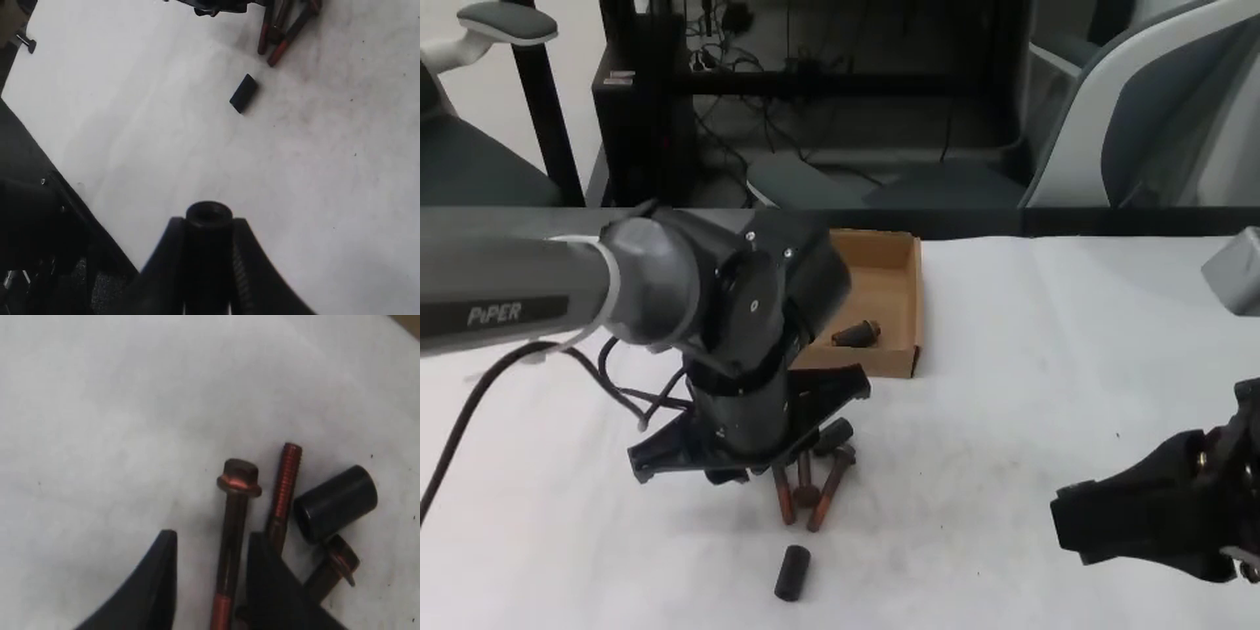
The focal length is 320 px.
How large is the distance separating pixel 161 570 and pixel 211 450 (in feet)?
0.187

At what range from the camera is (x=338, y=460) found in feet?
0.454

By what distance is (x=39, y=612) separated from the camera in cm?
13.6

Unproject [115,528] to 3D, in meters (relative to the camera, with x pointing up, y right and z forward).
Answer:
(-0.029, -0.039, 0.134)

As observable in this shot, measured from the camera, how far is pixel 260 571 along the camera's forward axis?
9.6 centimetres

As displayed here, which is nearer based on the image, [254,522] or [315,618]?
[315,618]

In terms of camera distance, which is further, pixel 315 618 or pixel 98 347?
pixel 98 347

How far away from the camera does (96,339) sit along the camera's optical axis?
0.124m

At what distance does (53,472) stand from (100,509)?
0.076ft

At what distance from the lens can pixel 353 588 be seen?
146 millimetres

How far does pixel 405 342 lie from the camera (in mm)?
133

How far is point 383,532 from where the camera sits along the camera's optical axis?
14.4 centimetres

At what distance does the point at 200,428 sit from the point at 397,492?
90 millimetres

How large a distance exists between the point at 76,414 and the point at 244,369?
6.8 centimetres

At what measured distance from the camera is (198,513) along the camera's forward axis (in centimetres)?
13.6

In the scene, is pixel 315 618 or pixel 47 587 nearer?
pixel 315 618

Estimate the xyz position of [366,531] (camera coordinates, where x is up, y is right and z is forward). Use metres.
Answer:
(-0.032, 0.068, 0.143)

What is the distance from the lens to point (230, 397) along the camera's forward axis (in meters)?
0.131

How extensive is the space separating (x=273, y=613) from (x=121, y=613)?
0.037m

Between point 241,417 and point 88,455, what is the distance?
63 millimetres

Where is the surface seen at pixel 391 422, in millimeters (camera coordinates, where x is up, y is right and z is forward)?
(15, 76, 137)
